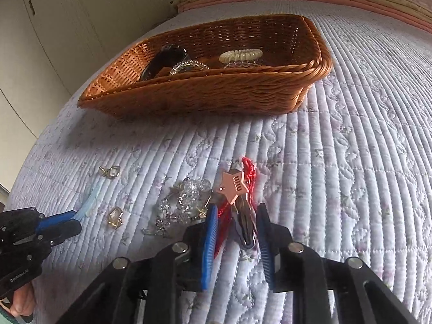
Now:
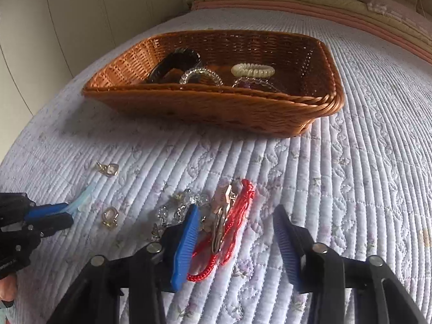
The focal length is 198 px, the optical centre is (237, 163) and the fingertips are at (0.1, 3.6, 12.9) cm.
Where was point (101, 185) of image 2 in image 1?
[105, 188]
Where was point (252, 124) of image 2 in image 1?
[244, 105]
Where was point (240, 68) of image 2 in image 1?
[227, 55]
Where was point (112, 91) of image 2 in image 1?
[105, 96]
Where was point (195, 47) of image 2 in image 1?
[182, 44]
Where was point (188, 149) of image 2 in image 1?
[185, 140]
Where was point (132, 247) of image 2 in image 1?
[138, 243]
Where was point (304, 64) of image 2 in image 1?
[292, 42]
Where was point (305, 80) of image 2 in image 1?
[294, 56]
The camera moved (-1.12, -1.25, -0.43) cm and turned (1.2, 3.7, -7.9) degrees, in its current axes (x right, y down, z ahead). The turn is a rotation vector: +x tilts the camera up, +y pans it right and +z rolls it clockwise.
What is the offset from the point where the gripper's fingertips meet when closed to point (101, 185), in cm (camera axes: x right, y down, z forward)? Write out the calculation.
Same point in image 1: (105, 188)
Lens distortion: significant, but it mostly cancels in the depth
Corrected for the turn = (105, 188) rotated by (-1.2, -3.7, 7.9) degrees = (83, 173)
Shift in x = 83 - 101 = -18 px
Pixels from centre = 83 - 237 = -154 px
Depth = (focal length * move right - pixels from centre * move ahead) / shift = (198 * (-1.12) - (-154) * (-0.43)) / (-18) = (-221.76 - 66.22) / (-18) = -287.98 / (-18) = 16.0 cm
Right of the camera ≈ -13.4 cm
Down from the camera ≈ 2.1 cm
From the fingertips = (right, down, depth) - fingertips = (-13.4, 2.1, 16.0) - (0.1, 3.6, 12.9) = (-13.5, -1.5, 3.1) cm
Between the fingers? no
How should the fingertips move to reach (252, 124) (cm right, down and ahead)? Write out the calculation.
Same point in image 1: (244, 105)
Lens distortion: too large to triangulate
Depth ≈ 17.6 cm
Right of the camera = (x - centre x) * depth / focal length = (252 - 237) * 17.6 / 198 = 1.3 cm
Down from the camera = (y - centre y) * depth / focal length = (124 - 163) * 17.6 / 198 = -3.5 cm
From the fingertips = (right, down, depth) - fingertips = (1.3, -3.5, 17.6) - (0.1, 3.6, 12.9) = (1.2, -7.1, 4.7) cm
Between the fingers? no
